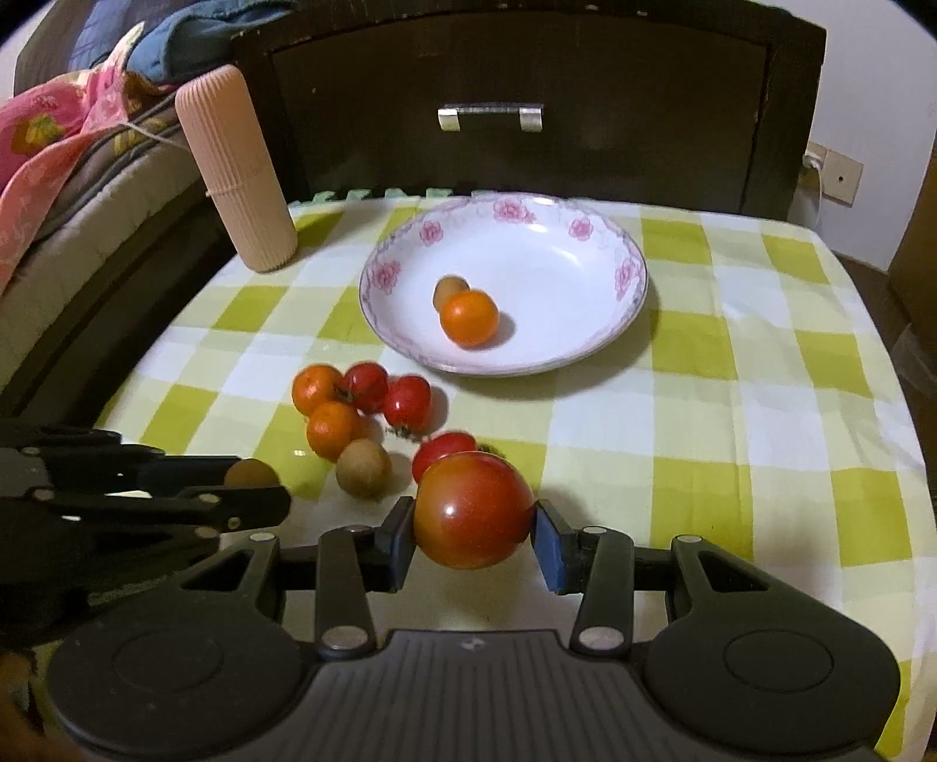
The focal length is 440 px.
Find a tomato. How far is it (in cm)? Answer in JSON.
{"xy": [473, 514], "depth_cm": 12.0}
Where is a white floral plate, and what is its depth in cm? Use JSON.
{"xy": [564, 276], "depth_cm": 28.7}
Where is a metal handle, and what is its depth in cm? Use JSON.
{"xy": [528, 112], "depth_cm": 29.1}
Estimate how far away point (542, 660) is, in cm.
5.2
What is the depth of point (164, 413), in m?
0.27
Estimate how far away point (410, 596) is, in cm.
18.5
